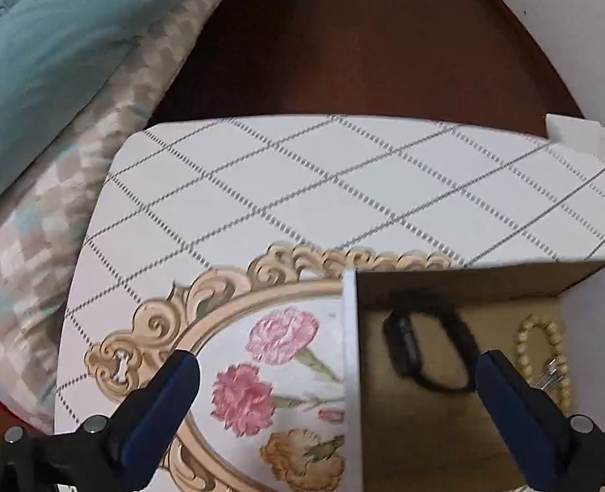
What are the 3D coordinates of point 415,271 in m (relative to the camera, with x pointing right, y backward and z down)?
(0.055, -0.158, 0.013)

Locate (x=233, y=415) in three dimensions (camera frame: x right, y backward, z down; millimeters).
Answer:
(-47, -198, 109)

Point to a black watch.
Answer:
(421,348)

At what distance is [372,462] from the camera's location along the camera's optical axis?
0.579 feet

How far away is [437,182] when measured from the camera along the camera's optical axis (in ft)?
0.844

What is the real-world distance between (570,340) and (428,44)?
1.200m

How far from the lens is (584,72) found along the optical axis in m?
0.693

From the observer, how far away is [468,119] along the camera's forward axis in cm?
86.1

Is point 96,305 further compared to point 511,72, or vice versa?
point 511,72

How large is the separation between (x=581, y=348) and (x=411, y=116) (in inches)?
32.86

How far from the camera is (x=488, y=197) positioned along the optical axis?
24.8 centimetres

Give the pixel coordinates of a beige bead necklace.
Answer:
(544,353)

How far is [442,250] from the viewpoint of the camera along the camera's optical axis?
0.763ft

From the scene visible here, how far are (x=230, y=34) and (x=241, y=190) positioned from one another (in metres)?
1.176

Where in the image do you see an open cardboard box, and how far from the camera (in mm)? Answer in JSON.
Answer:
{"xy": [352, 392], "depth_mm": 136}

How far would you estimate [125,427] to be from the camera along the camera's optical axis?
0.067 metres

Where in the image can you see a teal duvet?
(14, 45)

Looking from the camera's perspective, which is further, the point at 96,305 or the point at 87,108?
the point at 87,108

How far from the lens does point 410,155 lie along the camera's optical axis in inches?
10.61

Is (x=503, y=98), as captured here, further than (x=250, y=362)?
Yes

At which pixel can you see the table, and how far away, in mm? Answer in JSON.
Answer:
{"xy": [333, 177], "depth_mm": 266}

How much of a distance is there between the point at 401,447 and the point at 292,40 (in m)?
1.242
